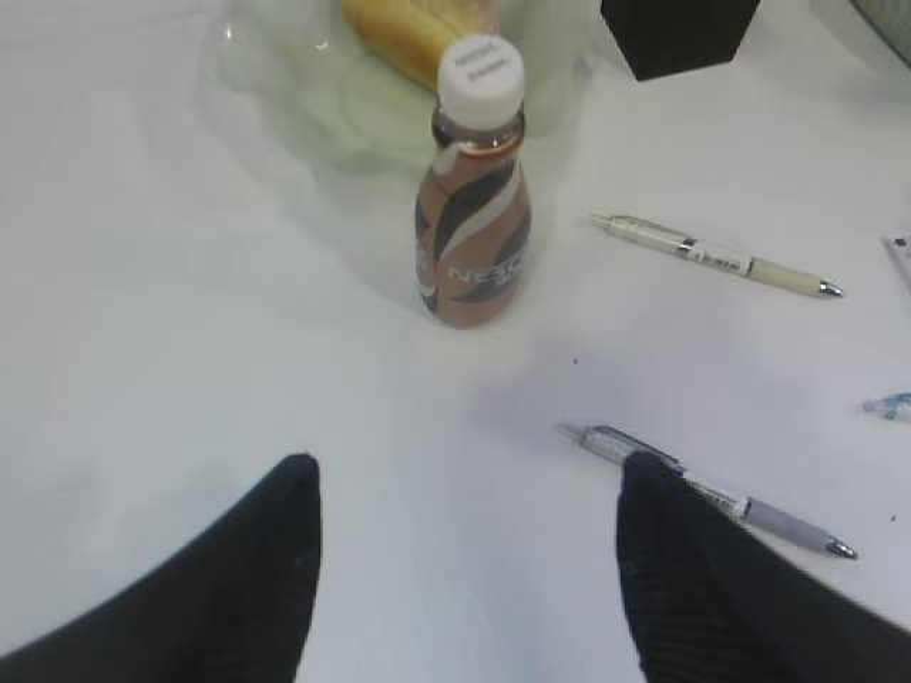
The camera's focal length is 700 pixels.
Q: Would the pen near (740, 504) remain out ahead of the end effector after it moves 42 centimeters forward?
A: no
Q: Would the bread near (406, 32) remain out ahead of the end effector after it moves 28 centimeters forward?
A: yes
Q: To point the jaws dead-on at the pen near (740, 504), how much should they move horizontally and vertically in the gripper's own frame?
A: right 13.4 centimeters, down 13.5 centimeters
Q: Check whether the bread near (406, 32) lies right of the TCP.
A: no
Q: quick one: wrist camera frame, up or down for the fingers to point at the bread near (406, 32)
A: up
